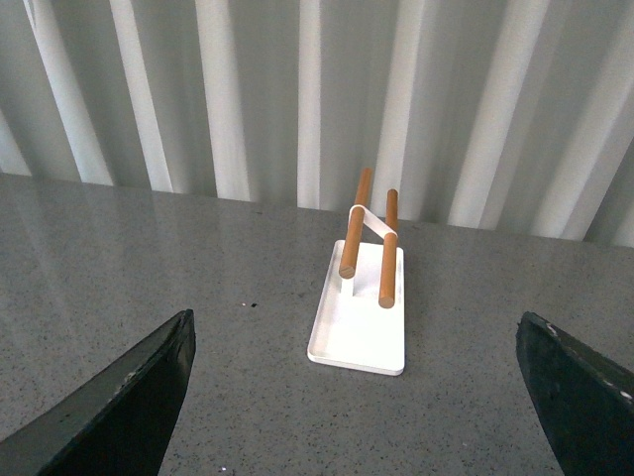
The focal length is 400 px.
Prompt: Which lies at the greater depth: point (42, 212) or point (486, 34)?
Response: That's point (42, 212).

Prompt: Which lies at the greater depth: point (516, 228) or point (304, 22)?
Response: That's point (516, 228).

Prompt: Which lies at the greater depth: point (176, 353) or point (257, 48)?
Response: That's point (257, 48).

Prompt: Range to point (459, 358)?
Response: Depth: 44.4 cm.

